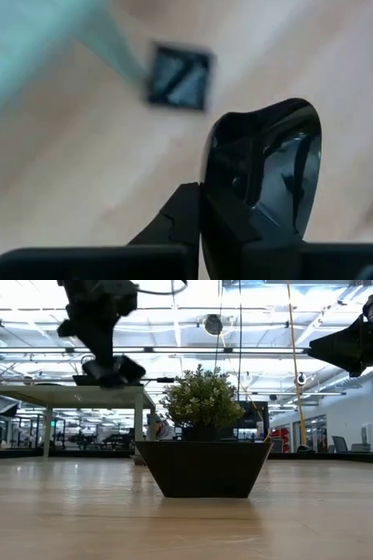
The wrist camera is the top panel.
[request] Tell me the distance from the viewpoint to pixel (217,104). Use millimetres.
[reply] 267mm
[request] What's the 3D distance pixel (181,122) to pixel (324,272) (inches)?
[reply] 9.1in
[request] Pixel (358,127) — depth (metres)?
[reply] 0.271m
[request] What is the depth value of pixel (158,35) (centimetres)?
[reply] 26.9cm
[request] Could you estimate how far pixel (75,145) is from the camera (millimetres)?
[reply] 260mm
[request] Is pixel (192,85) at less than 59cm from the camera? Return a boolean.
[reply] True
